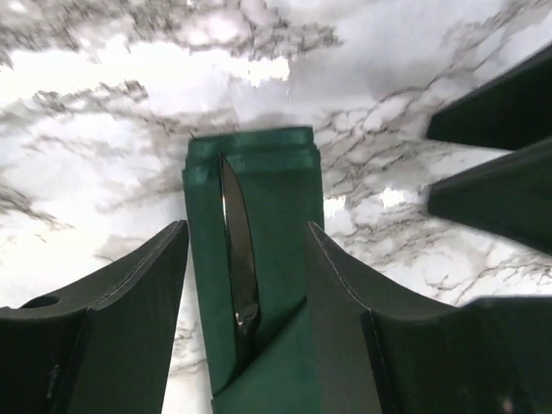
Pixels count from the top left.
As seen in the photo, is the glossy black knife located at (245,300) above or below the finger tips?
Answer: Below.
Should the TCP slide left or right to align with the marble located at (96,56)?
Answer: Left.
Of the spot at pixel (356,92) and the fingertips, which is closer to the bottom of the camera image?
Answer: The fingertips.
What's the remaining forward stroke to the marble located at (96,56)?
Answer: 10.3 cm.
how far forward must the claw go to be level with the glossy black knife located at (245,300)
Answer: 1.8 cm.
